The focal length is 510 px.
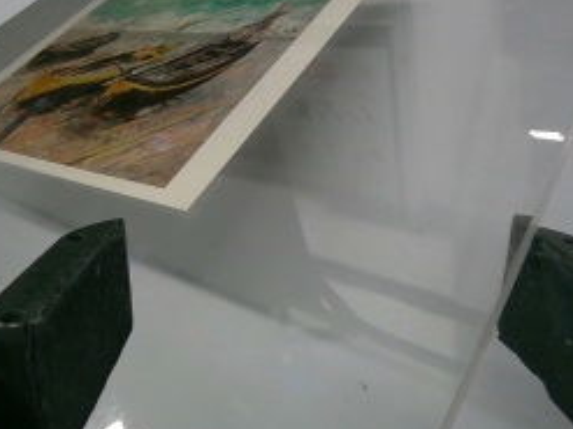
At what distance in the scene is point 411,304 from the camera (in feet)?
0.463

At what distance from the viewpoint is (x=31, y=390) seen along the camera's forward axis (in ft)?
0.204

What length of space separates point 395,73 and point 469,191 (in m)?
0.059

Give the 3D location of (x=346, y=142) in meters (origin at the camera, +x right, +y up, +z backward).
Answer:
(0.021, 0.026, -0.180)

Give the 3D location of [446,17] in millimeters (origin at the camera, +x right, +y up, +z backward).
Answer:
(59, 73, -188)

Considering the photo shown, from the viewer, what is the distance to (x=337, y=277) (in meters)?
0.156

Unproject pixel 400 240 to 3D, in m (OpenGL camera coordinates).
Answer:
(0.034, -0.008, -0.152)

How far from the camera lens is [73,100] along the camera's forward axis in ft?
0.654

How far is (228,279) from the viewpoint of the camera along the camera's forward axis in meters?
0.174

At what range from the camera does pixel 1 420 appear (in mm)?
63

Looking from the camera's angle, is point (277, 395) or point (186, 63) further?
point (186, 63)

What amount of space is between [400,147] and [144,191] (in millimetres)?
84

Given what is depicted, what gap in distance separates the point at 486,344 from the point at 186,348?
0.310 feet

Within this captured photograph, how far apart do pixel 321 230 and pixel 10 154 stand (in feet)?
0.398

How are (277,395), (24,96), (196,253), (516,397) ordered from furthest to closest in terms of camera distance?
(24,96), (196,253), (277,395), (516,397)

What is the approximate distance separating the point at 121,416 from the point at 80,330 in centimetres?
11.0

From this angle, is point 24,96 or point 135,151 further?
point 24,96

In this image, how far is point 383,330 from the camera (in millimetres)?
141

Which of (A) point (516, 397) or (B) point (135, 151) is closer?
(A) point (516, 397)

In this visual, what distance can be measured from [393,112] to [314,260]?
0.060 m

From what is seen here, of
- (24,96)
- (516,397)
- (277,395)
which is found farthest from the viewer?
(24,96)

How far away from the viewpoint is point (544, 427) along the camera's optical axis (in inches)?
4.48

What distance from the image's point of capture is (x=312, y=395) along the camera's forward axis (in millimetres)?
141
